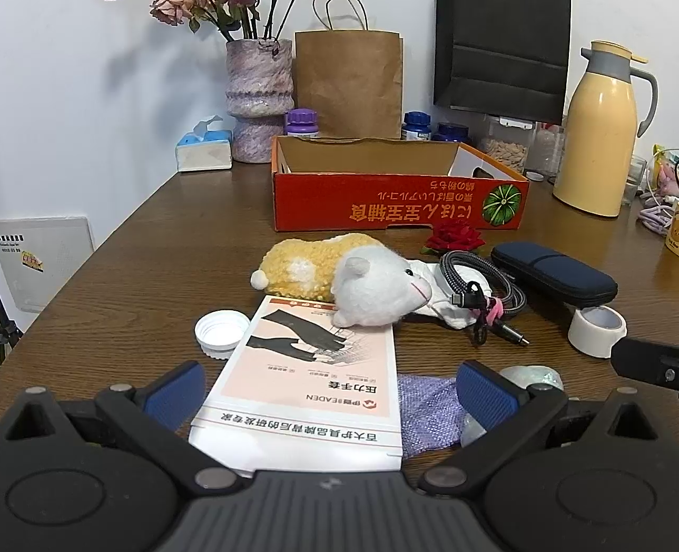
what's the gap in depth from the spot at pixel 85,35 to the spot at pixel 9,295
Use metres.
0.344 m
Which is more close to camera, the spot at pixel 383,217 or the spot at pixel 197,326?
the spot at pixel 197,326
Which object lies further away from the lens, the spot at pixel 131,364 or the spot at pixel 471,18?
the spot at pixel 471,18
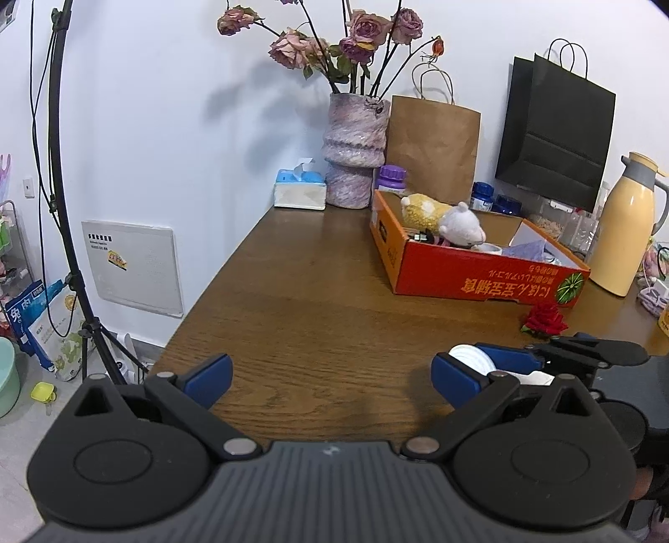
what's the gap in depth from the spot at pixel 295,396 to the spot at pixel 127,352
Use metres.
0.539 m
Which is more close to camera, the spot at pixel 519,81 or the spot at pixel 210,290?
the spot at pixel 210,290
Which object lies further away from the lens, the spot at pixel 362,129 or the spot at pixel 501,359?
the spot at pixel 362,129
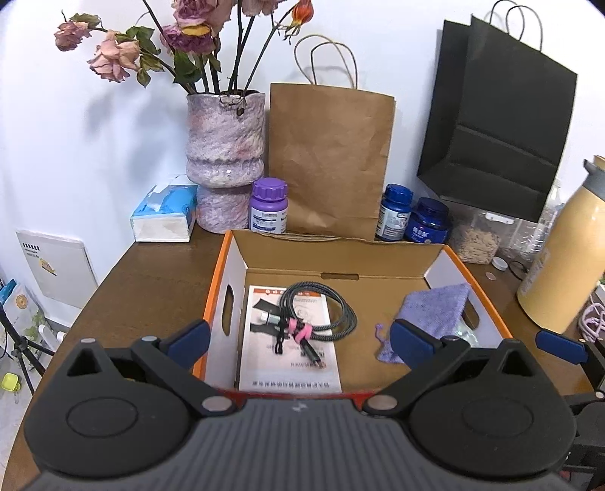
what's the gap in depth from the spot at pixel 239,371 to the spot at pixel 432,46
Use metres.
0.108 m
Which object lies further away from the lens, the spot at pixel 164,192 or the spot at pixel 465,124?
the spot at pixel 164,192
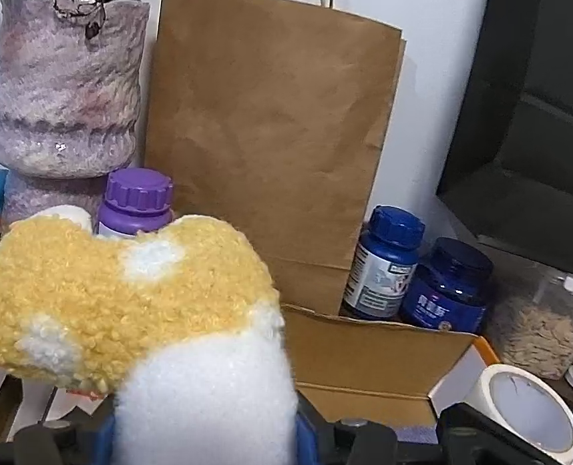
what's the gap in depth from the spot at pixel 252,345 to the spot at pixel 313,91
Use metres.
0.264 m
Which object lies further away from the lens, the spot at pixel 377,207 or the spot at pixel 119,407?
the spot at pixel 377,207
